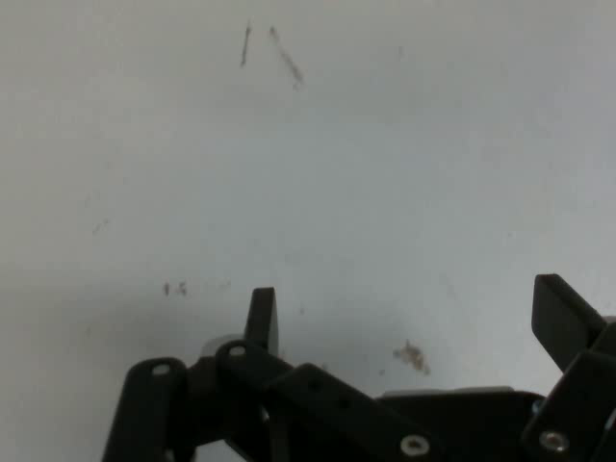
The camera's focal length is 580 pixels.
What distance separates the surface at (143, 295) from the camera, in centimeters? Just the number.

32.3

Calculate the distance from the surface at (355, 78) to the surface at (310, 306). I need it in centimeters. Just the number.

13.8

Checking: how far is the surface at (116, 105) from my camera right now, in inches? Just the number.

13.7

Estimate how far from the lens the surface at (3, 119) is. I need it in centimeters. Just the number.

35.2

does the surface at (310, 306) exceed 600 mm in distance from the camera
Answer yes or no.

no

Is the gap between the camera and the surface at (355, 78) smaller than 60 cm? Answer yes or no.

yes

